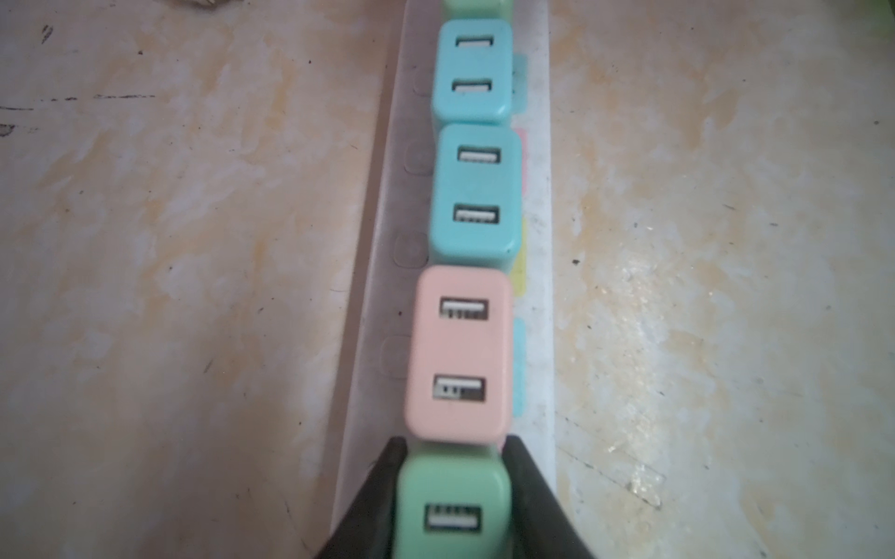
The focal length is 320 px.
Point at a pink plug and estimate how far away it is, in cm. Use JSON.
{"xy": [460, 353], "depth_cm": 7.3}
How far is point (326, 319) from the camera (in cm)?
15.8
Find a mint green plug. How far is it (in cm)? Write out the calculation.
Pixel: (452, 508)
Edge pixels: (396, 500), (511, 504)
Apparent size = √((511 - 396)² + (504 - 500)²) = 115 px
Actual size ≈ 2.5 cm
Distance = focal length × actual size / apparent size = 320 × 2.5 / 115 = 7.0 cm
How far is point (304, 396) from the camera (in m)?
0.15
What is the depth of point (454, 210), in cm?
8.5
